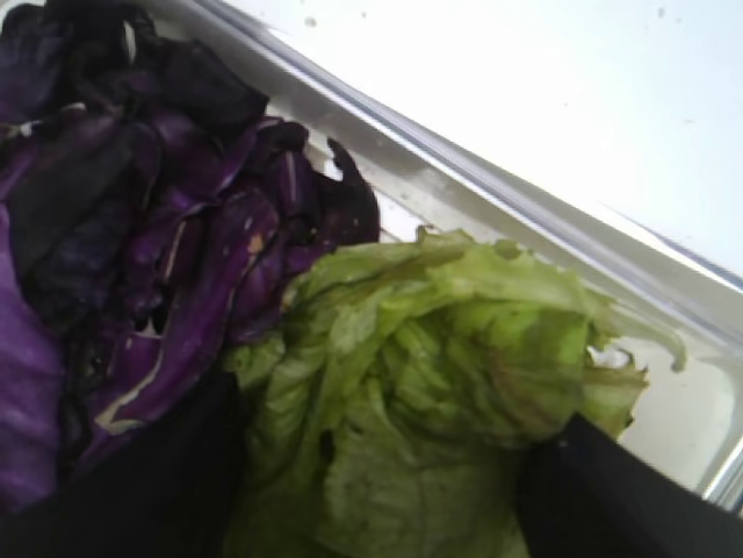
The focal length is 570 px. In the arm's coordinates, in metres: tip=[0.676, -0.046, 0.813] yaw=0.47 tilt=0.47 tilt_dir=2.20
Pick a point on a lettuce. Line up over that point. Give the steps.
Lettuce: pixel (430, 357)
Spot straight below the gripper: (373, 418)
Offset right in the image ≈ 0.011 m
Offset up in the image ≈ 0.015 m
Image right, in the arm's axes = (cos(yaw), sin(yaw)) = (cos(0.47), sin(0.47)) = (0.892, 0.453)
Image up, in the arm's axes = (-sin(yaw), cos(yaw)) = (-0.453, 0.892)
Move = offset right × image right + offset up × image up = 0.011 × (0.892, 0.453) + 0.015 × (-0.453, 0.892) = (0.003, 0.018) m
Target = tip + move = (0.676, -0.046) + (0.003, 0.018) = (0.679, -0.028) m
Distance to move = √(0.003² + 0.018²) = 0.018 m
Lined up to begin with (within 0.02 m)? 0.018 < 0.02, so yes
